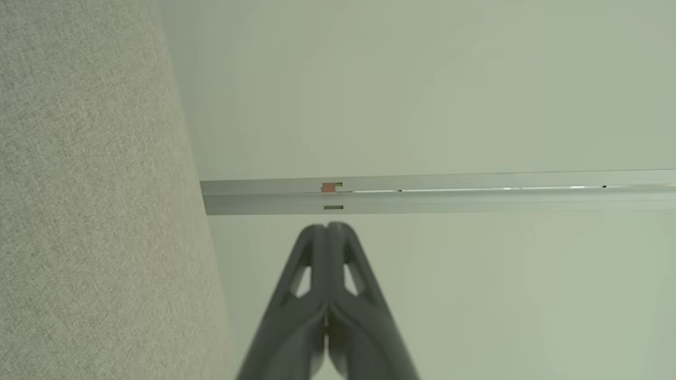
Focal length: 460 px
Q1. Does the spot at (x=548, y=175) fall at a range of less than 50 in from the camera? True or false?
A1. True.

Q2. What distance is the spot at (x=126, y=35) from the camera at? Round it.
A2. Approx. 12 in.

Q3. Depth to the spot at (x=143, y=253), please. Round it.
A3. Approx. 12 in.

